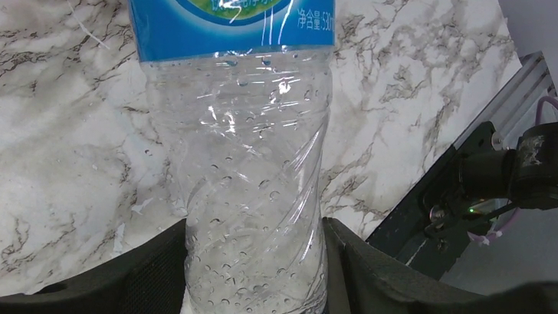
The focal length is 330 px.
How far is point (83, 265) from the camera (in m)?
0.242
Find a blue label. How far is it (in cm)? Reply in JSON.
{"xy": [187, 25], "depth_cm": 9.0}
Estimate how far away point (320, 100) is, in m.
0.108
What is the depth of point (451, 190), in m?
0.437
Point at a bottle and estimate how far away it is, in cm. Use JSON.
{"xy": [234, 49], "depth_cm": 9.2}
